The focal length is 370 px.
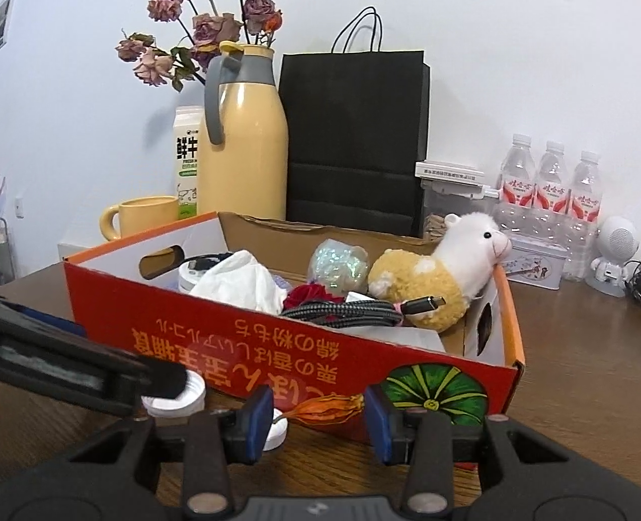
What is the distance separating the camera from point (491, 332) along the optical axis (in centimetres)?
22.6

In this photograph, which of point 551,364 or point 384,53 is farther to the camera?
point 384,53

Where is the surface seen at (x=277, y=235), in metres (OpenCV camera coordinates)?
(-0.050, -0.029, 0.435)

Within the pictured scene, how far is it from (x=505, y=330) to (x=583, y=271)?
0.485 meters

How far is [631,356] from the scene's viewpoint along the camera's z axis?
299 mm

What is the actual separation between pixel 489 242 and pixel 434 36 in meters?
0.492

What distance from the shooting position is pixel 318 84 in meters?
0.583

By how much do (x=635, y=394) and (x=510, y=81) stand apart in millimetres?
541

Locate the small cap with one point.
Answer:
(279, 433)

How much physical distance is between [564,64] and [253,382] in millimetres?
703

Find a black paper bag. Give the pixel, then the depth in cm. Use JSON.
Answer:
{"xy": [354, 143], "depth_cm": 58.0}

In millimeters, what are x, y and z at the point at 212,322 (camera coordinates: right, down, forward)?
(-61, 34, 202)

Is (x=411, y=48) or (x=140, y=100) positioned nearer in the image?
(x=411, y=48)

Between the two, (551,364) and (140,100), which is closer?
(551,364)

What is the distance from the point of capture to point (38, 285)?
0.390 m

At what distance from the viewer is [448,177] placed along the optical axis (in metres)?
0.491

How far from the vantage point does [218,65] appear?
435 millimetres

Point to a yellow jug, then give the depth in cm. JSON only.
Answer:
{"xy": [243, 153], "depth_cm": 50.1}

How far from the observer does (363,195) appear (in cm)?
58.9

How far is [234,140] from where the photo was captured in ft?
1.613
